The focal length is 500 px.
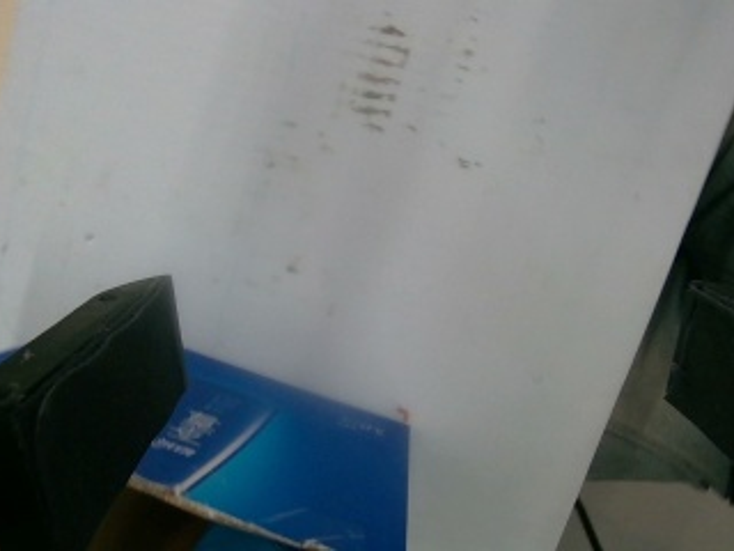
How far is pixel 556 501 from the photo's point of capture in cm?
37.3

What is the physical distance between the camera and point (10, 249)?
1.255ft

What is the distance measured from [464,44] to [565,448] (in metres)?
0.301

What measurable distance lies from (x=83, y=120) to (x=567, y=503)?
1.512 ft

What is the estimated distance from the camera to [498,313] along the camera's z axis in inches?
14.15

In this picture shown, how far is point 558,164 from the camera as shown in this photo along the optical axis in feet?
1.132

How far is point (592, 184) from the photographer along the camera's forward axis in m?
0.345

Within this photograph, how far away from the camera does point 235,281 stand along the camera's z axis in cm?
37.2

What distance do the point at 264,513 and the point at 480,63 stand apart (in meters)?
0.306

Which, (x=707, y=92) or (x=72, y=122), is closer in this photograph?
(x=707, y=92)

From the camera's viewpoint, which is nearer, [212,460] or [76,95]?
[212,460]

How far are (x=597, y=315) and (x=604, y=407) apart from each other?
6.9 cm

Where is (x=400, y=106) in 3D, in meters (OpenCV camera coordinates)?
(0.023, -0.118, 0.348)

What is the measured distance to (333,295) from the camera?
14.45 inches

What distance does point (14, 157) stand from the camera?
0.374m

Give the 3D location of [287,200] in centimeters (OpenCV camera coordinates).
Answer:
(-5.7, -5.4, 36.2)

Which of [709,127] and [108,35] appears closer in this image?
[709,127]
